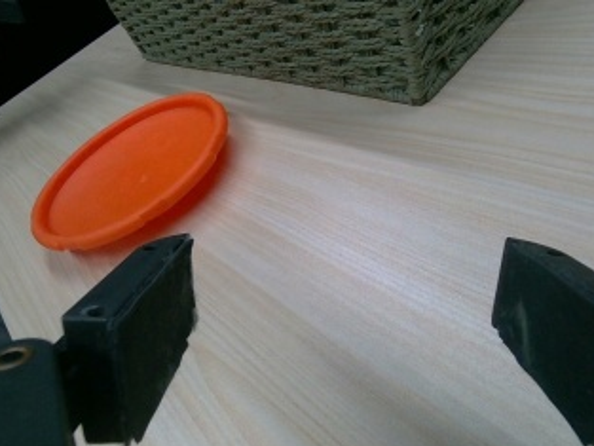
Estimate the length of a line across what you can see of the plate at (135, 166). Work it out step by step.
Actual size ~ 14.2 cm
Edges: (33, 231), (227, 119)
Size in the image = sqrt((227 - 33)**2 + (231 - 119)**2) = 224 px
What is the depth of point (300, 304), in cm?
17.8
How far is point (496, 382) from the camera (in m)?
0.131
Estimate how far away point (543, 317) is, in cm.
8.0
